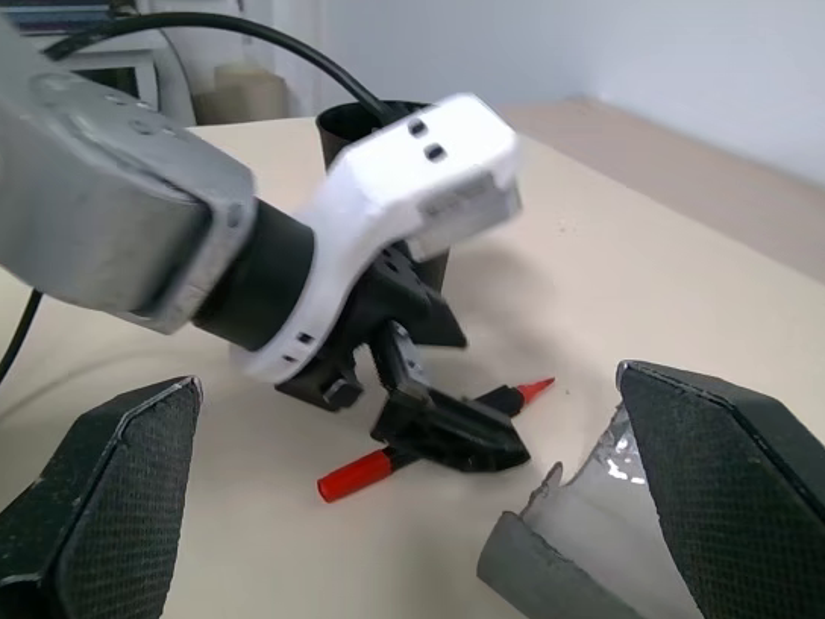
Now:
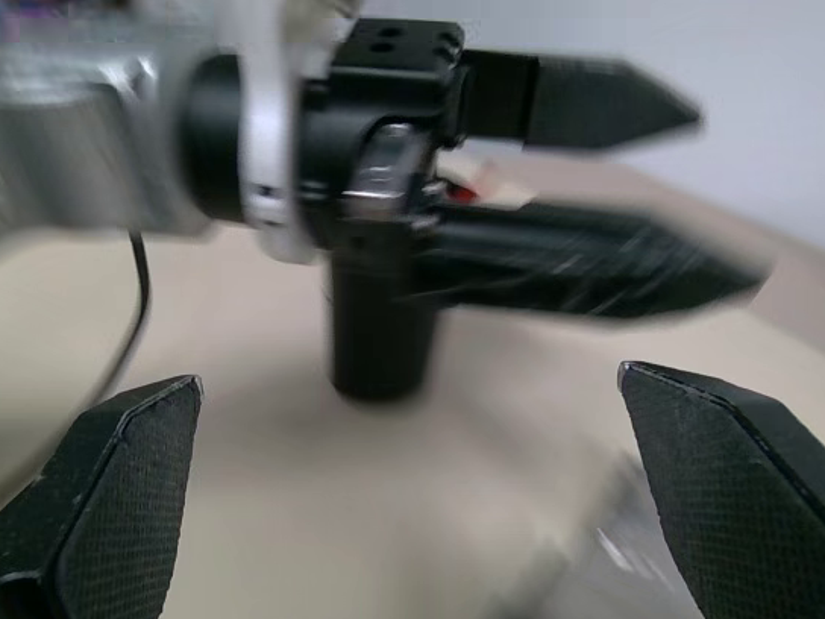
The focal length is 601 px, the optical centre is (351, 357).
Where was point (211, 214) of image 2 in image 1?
moved
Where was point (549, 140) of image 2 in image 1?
moved
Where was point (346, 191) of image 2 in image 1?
moved
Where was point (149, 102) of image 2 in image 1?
moved
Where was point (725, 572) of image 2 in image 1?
on the gripper
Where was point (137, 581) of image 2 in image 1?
on the gripper
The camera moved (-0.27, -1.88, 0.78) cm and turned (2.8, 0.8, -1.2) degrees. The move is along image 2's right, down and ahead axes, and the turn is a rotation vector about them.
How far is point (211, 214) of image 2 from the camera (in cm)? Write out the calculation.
Same point in image 1: it moved, so can't triangulate
Depth by eye: about 18.3 cm
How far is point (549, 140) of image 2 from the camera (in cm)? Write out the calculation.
Same point in image 1: it moved, so can't triangulate
Depth by eye: about 21.0 cm
